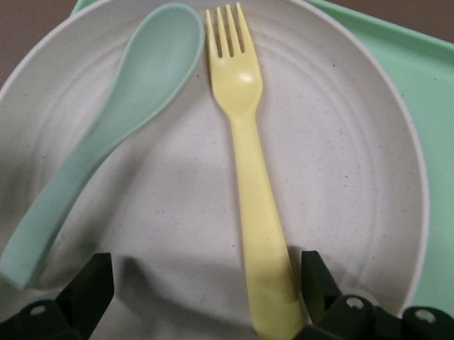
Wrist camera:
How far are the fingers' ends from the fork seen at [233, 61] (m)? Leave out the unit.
0.100
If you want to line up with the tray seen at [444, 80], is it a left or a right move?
right
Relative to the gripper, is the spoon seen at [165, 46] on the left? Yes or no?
Yes
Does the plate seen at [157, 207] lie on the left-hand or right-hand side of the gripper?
left
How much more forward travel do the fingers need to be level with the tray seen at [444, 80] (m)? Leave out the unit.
0.014
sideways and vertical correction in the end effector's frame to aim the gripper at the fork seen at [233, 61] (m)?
0.013 to the right and 0.099 up
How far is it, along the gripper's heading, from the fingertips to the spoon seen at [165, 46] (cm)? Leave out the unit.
0.6
